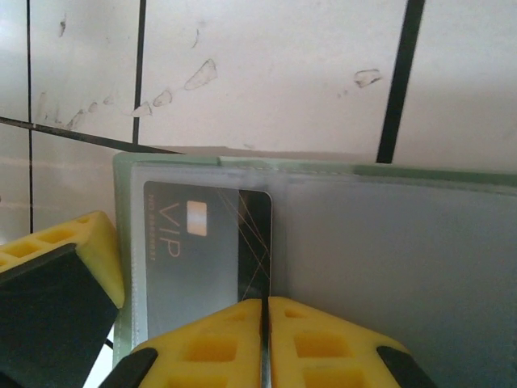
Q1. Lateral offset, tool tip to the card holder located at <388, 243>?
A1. right: 3.0 cm

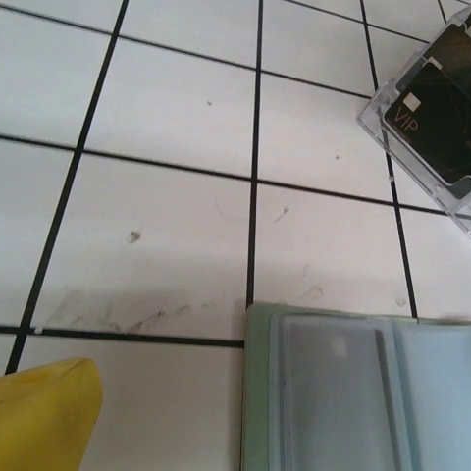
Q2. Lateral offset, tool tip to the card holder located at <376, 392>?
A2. right: 4.5 cm

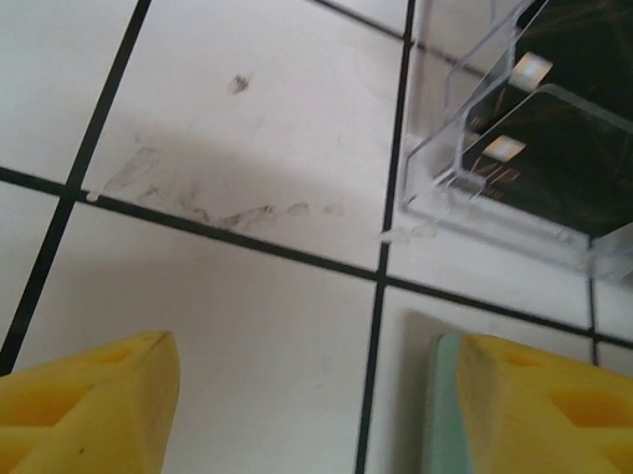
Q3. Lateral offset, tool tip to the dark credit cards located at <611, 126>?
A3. right: 9.4 cm

